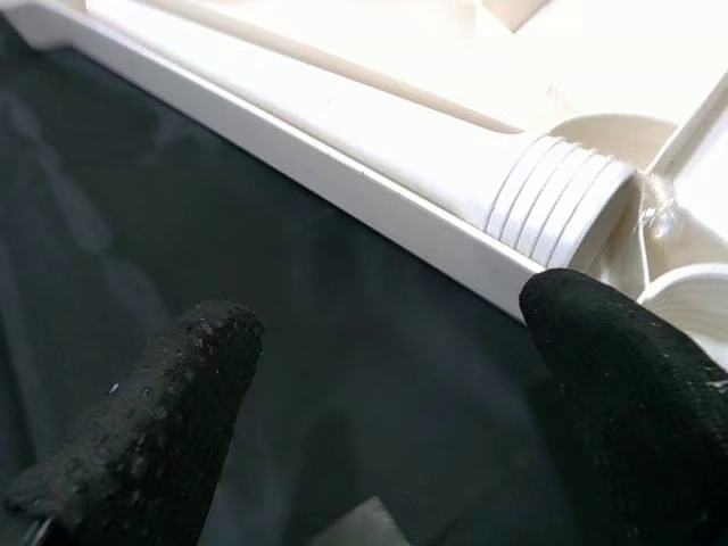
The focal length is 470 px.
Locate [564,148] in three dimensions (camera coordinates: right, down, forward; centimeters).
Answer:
(5.8, -3.7, 13.8)

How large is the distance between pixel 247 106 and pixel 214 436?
0.162m

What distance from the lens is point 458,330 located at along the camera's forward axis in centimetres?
15.8

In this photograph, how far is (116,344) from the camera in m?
0.186

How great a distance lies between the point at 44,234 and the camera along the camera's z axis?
0.231 metres

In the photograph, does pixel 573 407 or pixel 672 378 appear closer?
pixel 672 378

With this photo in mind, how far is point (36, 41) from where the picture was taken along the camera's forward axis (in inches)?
13.06

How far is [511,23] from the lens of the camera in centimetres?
21.8

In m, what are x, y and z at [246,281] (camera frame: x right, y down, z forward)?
(-0.051, 0.004, 0.189)

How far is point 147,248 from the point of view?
21.1cm

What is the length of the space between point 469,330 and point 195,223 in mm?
134

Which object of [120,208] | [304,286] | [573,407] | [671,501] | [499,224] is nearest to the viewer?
[671,501]

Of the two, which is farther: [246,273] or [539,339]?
[246,273]

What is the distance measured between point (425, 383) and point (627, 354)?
3.44 inches

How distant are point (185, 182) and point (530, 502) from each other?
0.660 ft

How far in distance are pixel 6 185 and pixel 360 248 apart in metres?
0.218

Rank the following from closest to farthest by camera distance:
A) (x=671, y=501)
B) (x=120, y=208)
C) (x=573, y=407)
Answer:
(x=671, y=501) → (x=573, y=407) → (x=120, y=208)

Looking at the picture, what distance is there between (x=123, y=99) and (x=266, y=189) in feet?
0.467

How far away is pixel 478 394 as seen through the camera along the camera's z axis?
0.147m

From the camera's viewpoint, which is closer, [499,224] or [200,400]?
[200,400]

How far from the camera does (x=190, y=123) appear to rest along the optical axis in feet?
0.830

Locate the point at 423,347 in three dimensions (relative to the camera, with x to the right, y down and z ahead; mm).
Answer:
(18, 26, 159)

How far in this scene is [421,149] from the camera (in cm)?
16.0
